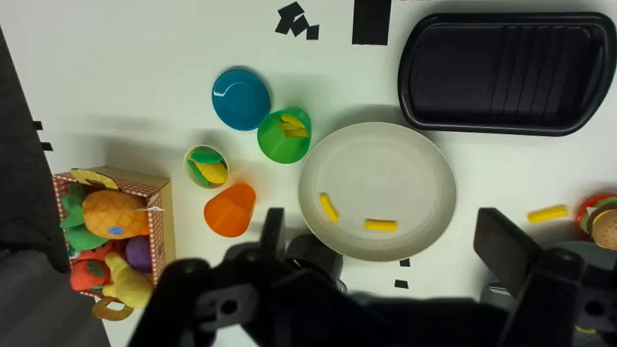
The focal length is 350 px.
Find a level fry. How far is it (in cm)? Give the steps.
Pixel: (381, 225)
Edges: (364, 224), (397, 226)
Size in the image = √((397 - 364)² + (226 - 224)²) = 33 px
Actual size ≈ 5.5 cm
Depth = focal length × actual size / size in the image = 350 × 5.5 / 33 = 58.3 cm
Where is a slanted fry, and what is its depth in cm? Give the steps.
Pixel: (329, 207)
Edges: (320, 193), (336, 222)
Size in the image = √((336 - 320)² + (222 - 193)²) = 33 px
Actual size ≈ 5.7 cm
Depth = focal length × actual size / size in the image = 350 × 5.7 / 33 = 60.5 cm
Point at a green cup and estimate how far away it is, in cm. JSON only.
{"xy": [277, 146], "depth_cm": 54.7}
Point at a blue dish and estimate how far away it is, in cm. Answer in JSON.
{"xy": [241, 99], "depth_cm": 56.7}
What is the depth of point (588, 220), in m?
0.52
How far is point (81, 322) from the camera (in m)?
1.69
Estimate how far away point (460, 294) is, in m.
0.65
